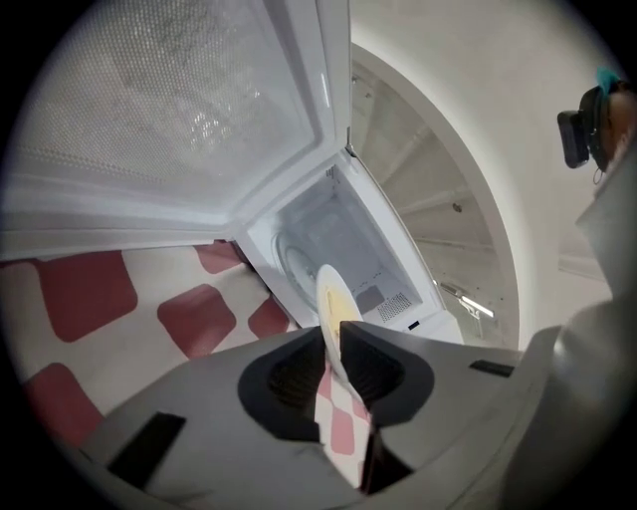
depth check: point (242, 267) vs point (203, 214), which is farther
Of point (242, 267) and point (203, 214), the one sitting further away is point (242, 267).
Quick one: point (326, 187) or point (358, 251), which is farther out from the camera?
Comparing how far point (358, 251) and point (326, 187) are from the camera, the farther is point (358, 251).
Is point (425, 205) set back farther from the camera than point (294, 254)? Return a boolean.
true
What's the range from the camera to point (271, 289)?
The z-distance from the camera to point (271, 289) is 0.232 meters.
